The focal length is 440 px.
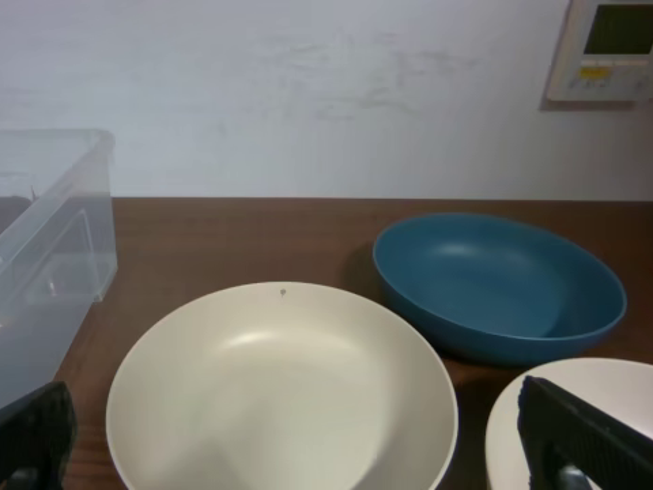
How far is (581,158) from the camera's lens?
62.2 cm

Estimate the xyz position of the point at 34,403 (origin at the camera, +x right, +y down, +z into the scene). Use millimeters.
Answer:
(-54, 30, 77)

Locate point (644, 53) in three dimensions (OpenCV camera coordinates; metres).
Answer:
(0.365, -0.221, 0.542)

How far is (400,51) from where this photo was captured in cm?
53.4

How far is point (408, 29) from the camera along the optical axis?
0.52 meters

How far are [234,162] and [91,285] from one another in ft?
0.92

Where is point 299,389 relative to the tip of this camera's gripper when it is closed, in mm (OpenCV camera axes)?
(-11, 71, 226)

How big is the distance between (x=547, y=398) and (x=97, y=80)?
1.949 feet

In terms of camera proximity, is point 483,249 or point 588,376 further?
point 483,249

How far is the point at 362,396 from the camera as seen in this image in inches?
12.59

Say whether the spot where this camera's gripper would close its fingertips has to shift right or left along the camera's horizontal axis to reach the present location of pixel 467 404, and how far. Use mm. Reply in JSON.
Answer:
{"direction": "right", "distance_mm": 108}

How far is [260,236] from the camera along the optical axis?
1.703 ft

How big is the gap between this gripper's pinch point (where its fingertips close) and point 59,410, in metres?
0.05

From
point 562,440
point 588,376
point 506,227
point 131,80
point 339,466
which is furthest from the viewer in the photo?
point 131,80

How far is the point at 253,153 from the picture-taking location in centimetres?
58.5

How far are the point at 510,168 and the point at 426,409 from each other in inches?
17.43

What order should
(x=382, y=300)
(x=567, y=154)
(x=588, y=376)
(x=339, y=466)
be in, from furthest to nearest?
(x=567, y=154), (x=382, y=300), (x=588, y=376), (x=339, y=466)

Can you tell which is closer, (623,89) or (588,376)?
(588,376)

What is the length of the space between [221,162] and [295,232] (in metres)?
0.15

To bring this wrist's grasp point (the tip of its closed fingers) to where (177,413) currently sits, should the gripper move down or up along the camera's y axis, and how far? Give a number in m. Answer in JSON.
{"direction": "down", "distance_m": 0.080}

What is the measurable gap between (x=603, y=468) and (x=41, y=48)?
0.64 metres

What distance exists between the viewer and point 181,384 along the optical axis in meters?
0.30

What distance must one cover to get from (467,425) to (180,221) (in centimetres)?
39.7

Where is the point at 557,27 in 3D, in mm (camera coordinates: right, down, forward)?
(265, -251, 531)

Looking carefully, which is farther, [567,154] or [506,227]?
[567,154]

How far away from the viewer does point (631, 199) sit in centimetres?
66.0

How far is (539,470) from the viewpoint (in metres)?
0.09
